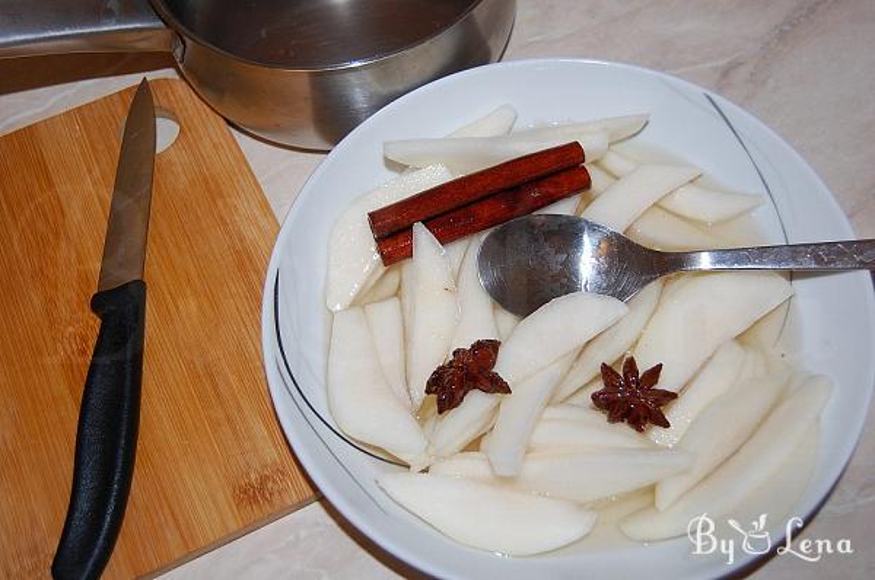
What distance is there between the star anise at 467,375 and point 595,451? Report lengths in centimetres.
4.9 cm
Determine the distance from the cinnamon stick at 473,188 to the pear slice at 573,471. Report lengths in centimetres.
11.4 cm
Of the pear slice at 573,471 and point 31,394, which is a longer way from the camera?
point 31,394
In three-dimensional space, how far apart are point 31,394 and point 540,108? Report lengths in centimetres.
22.4 cm
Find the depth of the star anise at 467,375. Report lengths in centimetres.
40.3 cm
